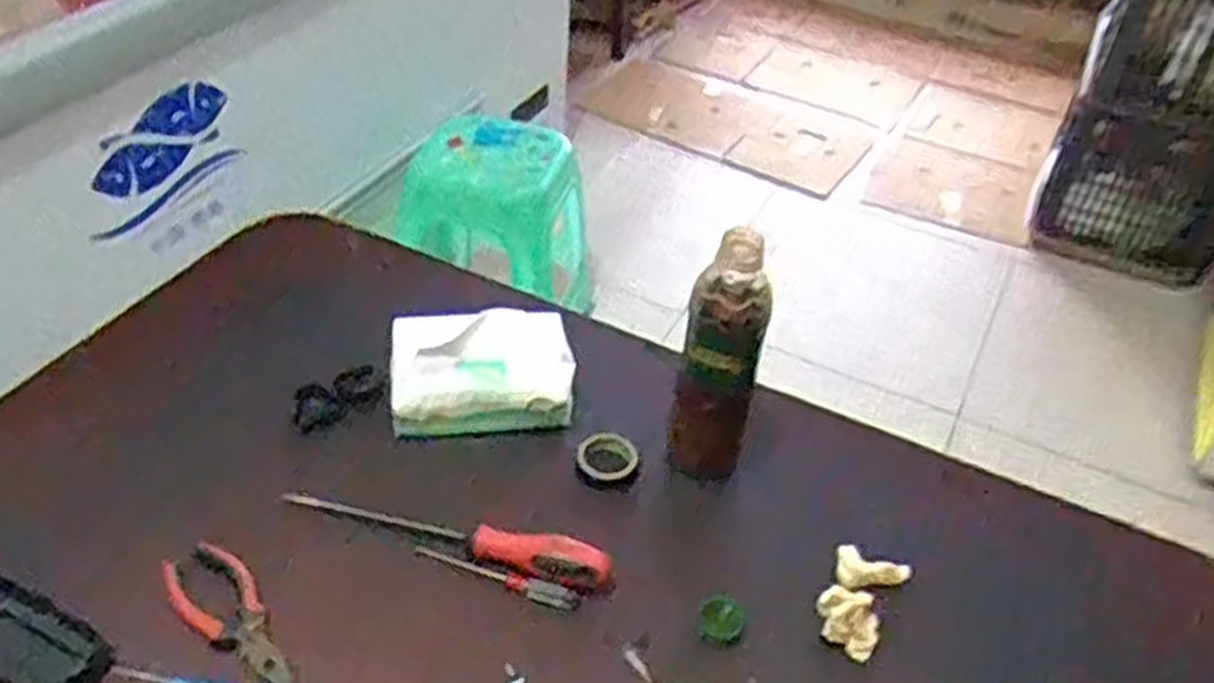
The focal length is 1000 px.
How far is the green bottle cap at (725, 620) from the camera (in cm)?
67.7
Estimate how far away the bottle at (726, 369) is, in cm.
75.1
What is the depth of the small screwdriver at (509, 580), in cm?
70.4
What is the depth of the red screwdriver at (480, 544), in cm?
71.3
